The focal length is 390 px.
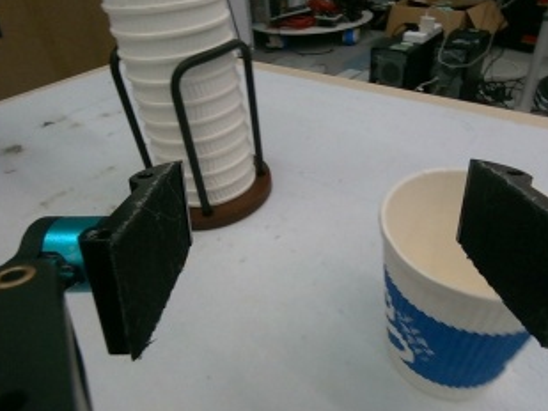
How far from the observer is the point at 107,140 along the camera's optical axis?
445mm

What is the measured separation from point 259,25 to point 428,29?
1.701m

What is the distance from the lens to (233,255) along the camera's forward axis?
276mm

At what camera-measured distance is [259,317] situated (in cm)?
23.2

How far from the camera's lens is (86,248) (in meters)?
0.069

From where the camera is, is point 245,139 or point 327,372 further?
point 245,139

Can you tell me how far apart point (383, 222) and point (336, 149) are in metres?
0.236

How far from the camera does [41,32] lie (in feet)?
5.637

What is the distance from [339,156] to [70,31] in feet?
6.170

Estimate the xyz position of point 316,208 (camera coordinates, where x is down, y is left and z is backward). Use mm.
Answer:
(2, -35, -309)

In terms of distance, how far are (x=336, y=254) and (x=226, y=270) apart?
3.01 inches

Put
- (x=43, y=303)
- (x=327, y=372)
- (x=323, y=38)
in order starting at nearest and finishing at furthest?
1. (x=43, y=303)
2. (x=327, y=372)
3. (x=323, y=38)

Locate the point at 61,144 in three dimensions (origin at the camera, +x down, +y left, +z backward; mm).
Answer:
(-70, 241, -448)

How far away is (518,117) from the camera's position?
15.88 inches

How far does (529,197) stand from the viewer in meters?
0.080

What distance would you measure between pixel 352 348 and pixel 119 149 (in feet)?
1.085

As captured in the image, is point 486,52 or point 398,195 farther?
point 486,52

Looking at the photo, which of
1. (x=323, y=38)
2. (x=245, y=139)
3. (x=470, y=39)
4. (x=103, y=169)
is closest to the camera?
(x=245, y=139)

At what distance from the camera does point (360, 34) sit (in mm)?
3058

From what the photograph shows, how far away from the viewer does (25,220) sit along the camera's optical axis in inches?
13.26

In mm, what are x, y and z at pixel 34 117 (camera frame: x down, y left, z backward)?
(-115, 313, -518)

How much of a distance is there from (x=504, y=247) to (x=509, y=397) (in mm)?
136

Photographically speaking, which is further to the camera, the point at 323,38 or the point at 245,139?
the point at 323,38
